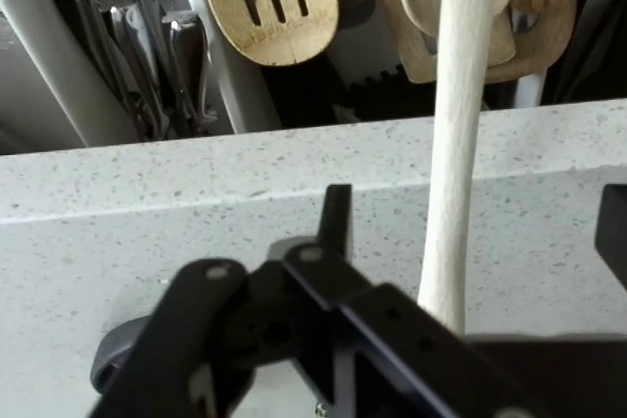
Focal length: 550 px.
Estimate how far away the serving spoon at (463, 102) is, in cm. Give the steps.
Real size ≈ 1.6 cm
Edge pixels: (435, 100), (480, 104)
Apparent size = sqrt((480 - 435)^2 + (104 - 100)^2) = 45 px
Distance from the camera = focal length * real size / apparent size = 550 * 1.6 / 45 = 19.6 cm
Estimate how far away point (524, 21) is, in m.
0.281
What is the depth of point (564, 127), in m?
0.237
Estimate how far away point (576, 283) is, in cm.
29.3
